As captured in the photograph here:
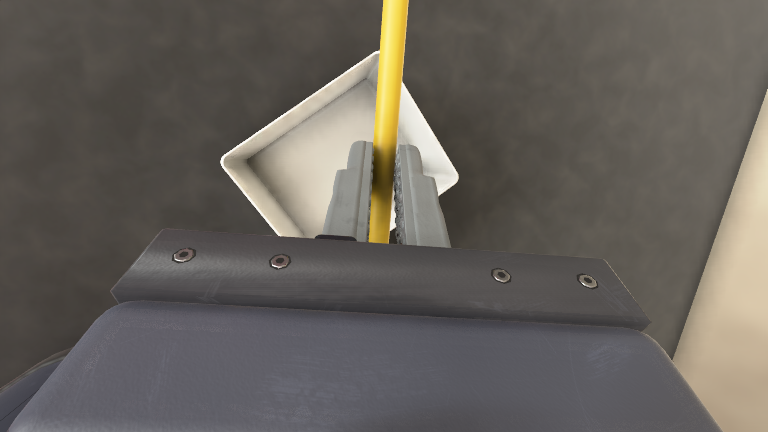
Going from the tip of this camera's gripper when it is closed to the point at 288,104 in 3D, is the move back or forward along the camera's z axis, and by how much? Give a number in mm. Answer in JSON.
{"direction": "forward", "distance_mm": 299}

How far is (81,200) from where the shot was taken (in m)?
0.43

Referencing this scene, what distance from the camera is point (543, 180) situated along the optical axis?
0.56m

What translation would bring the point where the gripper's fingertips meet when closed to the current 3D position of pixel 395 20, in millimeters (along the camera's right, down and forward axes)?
(5, -63, -12)

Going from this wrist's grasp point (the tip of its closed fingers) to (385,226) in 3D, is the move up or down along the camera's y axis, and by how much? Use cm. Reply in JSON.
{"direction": "down", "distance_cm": 3.3}

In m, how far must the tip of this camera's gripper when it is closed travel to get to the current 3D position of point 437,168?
0.30

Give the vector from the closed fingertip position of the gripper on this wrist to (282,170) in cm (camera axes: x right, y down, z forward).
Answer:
(-14.9, -3.9, 30.9)

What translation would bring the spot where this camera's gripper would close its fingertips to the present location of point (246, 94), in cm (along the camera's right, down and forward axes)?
(-19.2, -14.2, 28.6)

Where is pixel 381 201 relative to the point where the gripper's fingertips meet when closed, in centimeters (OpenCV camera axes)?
(-0.1, 2.1, 0.0)

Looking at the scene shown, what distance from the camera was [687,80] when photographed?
0.58 metres

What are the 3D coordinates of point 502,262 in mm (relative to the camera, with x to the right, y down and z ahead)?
(29, 11, 78)

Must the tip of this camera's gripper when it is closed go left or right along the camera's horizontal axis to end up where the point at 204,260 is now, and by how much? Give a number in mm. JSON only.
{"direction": "left", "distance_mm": 39}

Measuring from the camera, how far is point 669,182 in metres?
0.61

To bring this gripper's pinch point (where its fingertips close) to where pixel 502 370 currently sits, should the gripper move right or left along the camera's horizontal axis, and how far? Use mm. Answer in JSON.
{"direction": "right", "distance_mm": 20}

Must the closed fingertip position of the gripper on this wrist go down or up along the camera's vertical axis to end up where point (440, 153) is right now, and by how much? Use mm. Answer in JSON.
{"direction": "up", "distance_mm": 50}

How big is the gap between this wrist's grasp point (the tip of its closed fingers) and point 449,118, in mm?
383

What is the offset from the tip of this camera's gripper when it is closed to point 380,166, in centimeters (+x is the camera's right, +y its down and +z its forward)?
(-0.2, 0.3, -0.2)

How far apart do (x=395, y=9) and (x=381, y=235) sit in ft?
0.35
